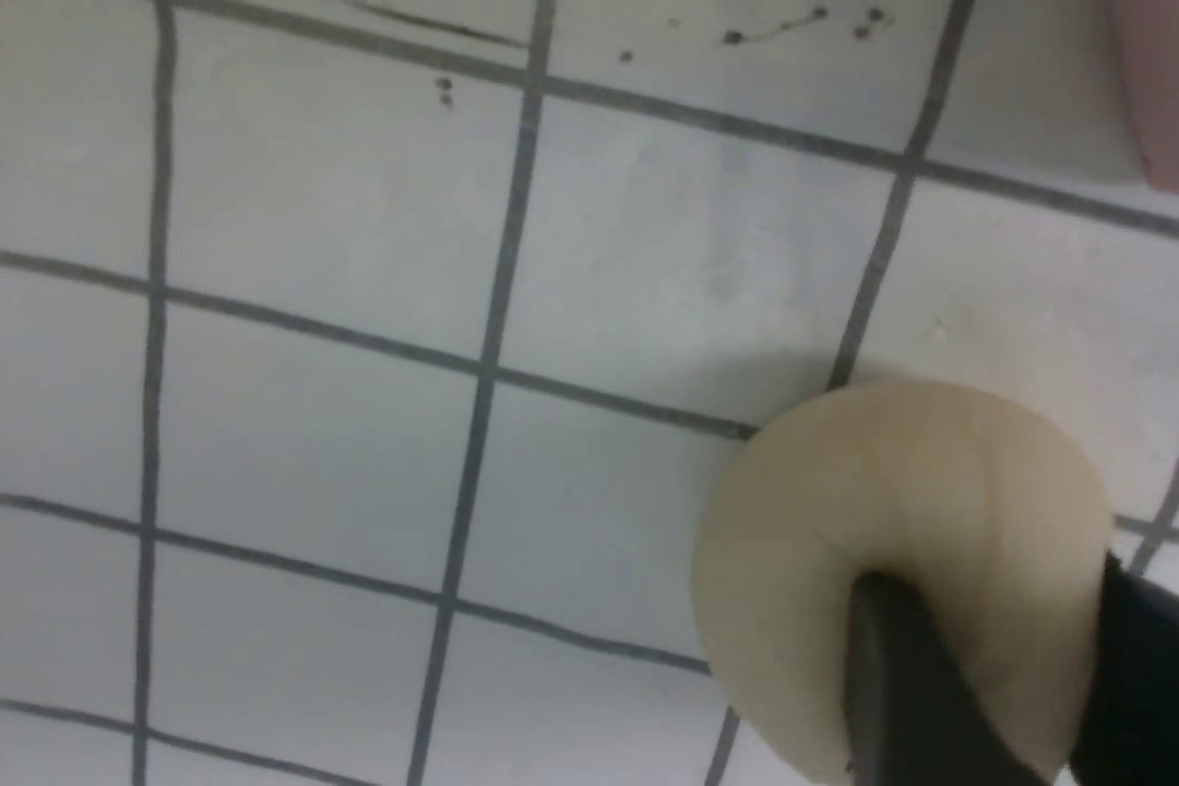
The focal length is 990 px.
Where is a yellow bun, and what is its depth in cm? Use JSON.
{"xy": [909, 478], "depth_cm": 11.6}
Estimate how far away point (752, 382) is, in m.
0.14
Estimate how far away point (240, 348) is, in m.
0.14
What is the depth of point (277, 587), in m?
0.16
